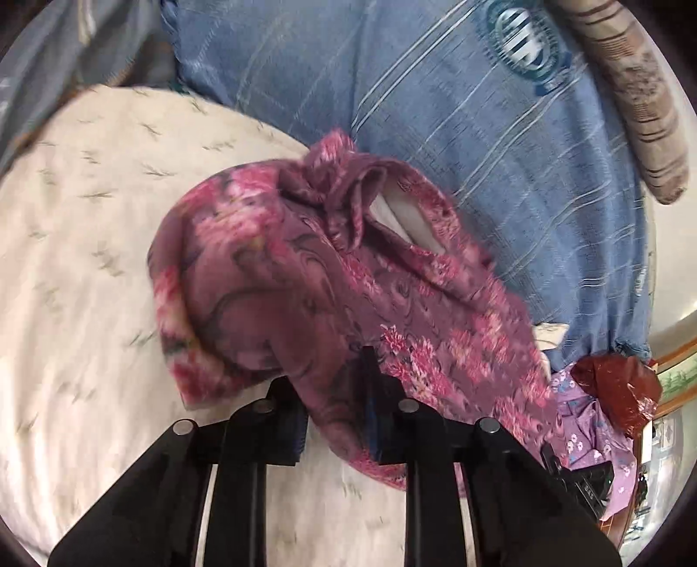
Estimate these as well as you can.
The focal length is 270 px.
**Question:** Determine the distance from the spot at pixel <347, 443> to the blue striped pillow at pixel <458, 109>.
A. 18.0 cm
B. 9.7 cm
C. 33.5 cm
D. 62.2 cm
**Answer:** C

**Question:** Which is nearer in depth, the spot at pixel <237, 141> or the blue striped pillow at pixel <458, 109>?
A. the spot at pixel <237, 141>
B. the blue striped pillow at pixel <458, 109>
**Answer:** A

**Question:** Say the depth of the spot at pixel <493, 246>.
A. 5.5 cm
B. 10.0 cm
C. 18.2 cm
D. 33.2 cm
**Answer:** D

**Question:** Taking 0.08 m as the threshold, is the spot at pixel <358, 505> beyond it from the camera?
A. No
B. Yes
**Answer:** B

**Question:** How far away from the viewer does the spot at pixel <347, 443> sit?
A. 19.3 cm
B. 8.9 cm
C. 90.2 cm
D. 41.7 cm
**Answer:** B

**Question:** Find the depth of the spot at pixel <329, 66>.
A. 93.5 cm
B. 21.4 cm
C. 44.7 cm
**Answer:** B

